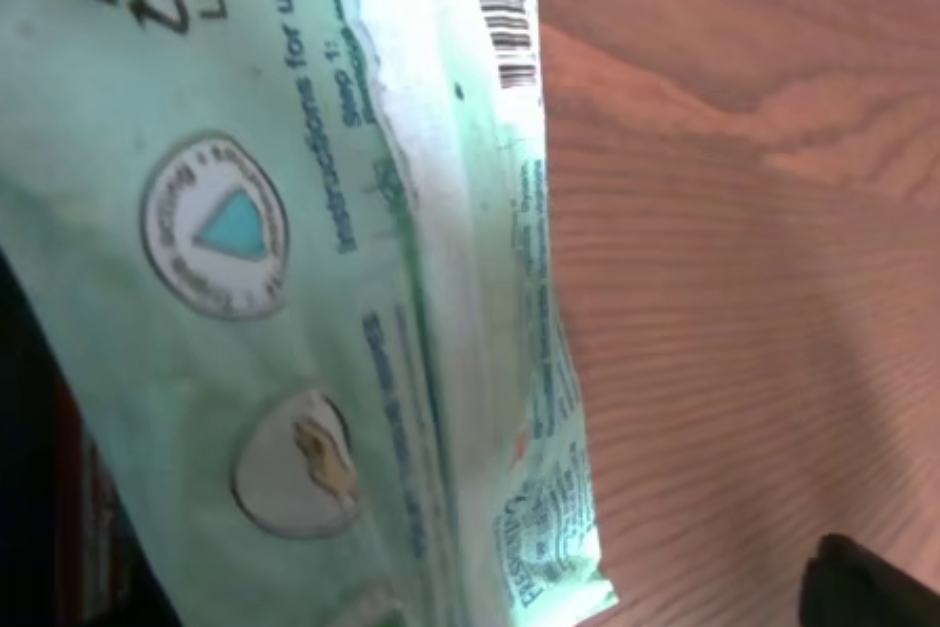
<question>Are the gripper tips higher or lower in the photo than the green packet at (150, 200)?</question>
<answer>In the photo, the gripper tips appear lower than the green packet at (150, 200).</answer>
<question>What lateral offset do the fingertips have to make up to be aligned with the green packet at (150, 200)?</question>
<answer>For the fingers to line up with the green packet at (150, 200), the hand should shift 0.030 metres to the left.</answer>
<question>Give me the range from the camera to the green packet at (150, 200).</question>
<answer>In camera coordinates, the green packet at (150, 200) has a depth of 0.056 metres.</answer>
